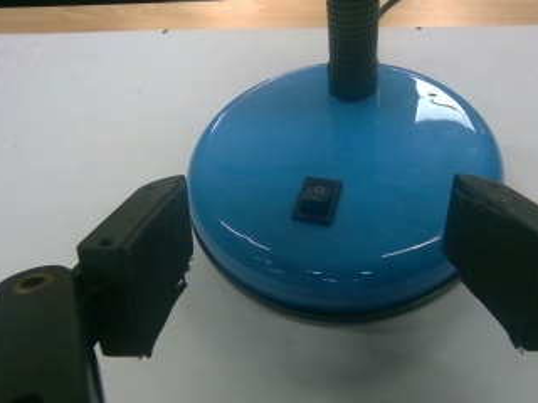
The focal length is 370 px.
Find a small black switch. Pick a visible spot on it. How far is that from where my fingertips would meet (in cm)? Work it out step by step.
Where the fingertips would meet: at (320, 222), depth ≈ 11.2 cm
Small black switch: at (315, 205), depth ≈ 13.9 cm
Forward = object depth - fingertip depth = 13.9 - 11.2 = 2.7 cm
Right of the fingertips ≈ 0.0 cm
Down from the fingertips ≈ -0.5 cm
Distance = √(forward² + right² + down²) = √(2.7² + 0.0² + (-0.5)²) = 2.7 cm
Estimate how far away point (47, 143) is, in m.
0.229
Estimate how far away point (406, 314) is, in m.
0.137
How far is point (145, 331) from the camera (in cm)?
7.4
